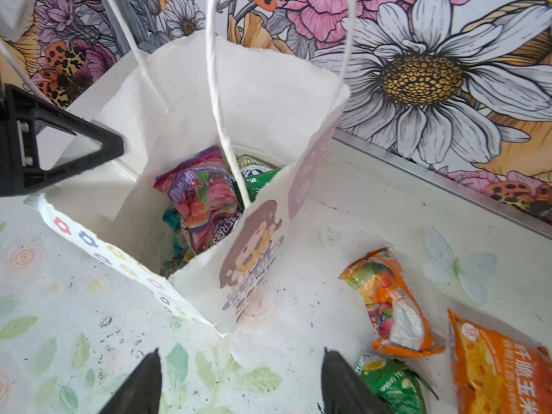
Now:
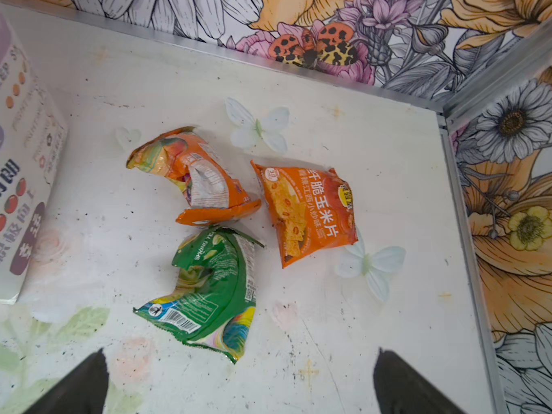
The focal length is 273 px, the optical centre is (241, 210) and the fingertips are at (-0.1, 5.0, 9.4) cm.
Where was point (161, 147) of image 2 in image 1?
[373, 273]
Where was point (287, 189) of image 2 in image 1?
[484, 355]
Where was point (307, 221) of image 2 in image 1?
[501, 401]
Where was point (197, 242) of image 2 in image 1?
[385, 374]
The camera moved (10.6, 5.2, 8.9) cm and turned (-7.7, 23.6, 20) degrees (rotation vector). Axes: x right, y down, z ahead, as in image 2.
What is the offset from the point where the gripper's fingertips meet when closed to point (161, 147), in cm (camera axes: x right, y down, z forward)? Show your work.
In image 1: (373, 273)
Lens distortion: small
Without the rotation = (373, 273) rotated by (7.7, -23.6, -20) degrees = (258, 206)
Parallax in x = 258 - 161 = 97 px
Pixels from centre = 258 - 241 = 17 px
Depth = (focal length × move right - pixels from centre × move ahead) / parallax = (273 × 10.6 - 17 × 8.9) / 97 = (2893.8 - 151.3) / 97 = 2742.5 / 97 = 28.3 cm
Right of the camera ≈ -8.3 cm
Down from the camera ≈ -6.2 cm
Offset = (right, down, depth) - fingertips = (-8.3, -6.2, 28.3) - (-0.1, 5.0, 9.4) = (-8.2, -11.2, 18.9) cm
Would the fingertips close on that exact spot? no
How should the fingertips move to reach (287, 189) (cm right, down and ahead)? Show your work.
In image 1: (484, 355)
Lens distortion: small
Without the rotation = (484, 355) rotated by (7.7, -23.6, -20) degrees = (345, 234)
Parallax in x = 345 - 287 = 58 px
Pixels from centre = 345 - 241 = 104 px
Depth = (focal length × move right - pixels from centre × move ahead) / parallax = (273 × 10.6 - 104 × 8.9) / 58 = (2893.8 - 925.6) / 58 = 1968.2 / 58 = 33.9 cm
Right of the camera ≈ 5.7 cm
Down from the camera ≈ -2.4 cm
Offset = (right, down, depth) - fingertips = (5.7, -2.4, 33.9) - (-0.1, 5.0, 9.4) = (5.8, -7.4, 24.5) cm
Would the fingertips close on that exact spot? no
